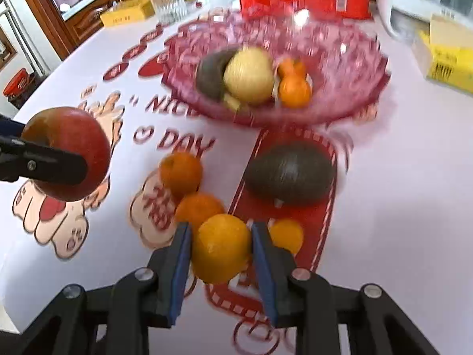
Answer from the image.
From the viewpoint of someone standing in front of the camera but facing away from the lens, on which side, left or right, does the dark avocado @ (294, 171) sit relative to the apple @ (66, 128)? Right.
Turned a quarter turn counterclockwise, would the dark avocado sit above the apple in the picture? Yes.
